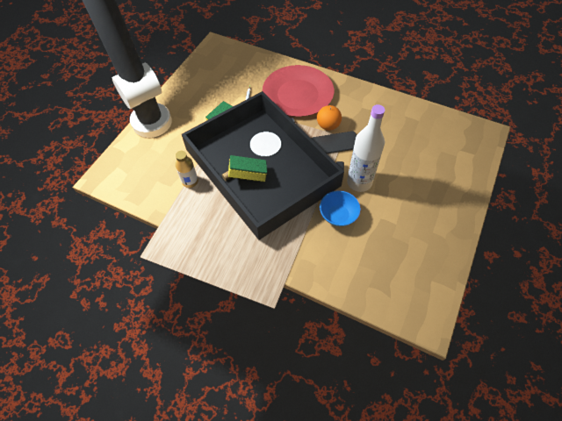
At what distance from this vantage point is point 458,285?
1087 mm

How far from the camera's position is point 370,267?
43.97 inches

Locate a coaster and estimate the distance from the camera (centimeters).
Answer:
[265, 144], 132.4 centimeters

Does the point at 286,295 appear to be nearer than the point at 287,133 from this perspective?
No

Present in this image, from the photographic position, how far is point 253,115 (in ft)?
4.569

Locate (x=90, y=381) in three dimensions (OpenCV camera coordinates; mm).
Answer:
(-825, 742, 1812)

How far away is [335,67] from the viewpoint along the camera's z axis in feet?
9.196

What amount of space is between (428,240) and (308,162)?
1.367 feet

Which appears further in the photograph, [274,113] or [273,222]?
[274,113]

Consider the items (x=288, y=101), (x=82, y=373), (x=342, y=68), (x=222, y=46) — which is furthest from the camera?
(x=342, y=68)

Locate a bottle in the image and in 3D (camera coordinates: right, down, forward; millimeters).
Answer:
(186, 169), at (-265, -115, 1176)

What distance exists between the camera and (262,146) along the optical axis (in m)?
1.320

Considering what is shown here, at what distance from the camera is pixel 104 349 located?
188.1 centimetres

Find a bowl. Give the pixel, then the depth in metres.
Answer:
(340, 208), 1.206 metres

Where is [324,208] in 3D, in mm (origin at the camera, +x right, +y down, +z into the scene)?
(124, -6, 1193)

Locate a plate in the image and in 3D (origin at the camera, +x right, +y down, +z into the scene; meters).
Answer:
[299,89], at (0.062, -0.418, 1.452)

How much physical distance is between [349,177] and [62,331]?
1539 mm

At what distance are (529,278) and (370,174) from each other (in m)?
1.356

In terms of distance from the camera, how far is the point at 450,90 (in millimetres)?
2677

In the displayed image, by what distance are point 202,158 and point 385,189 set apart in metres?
0.546

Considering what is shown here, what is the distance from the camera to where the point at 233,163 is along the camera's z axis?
1.203m
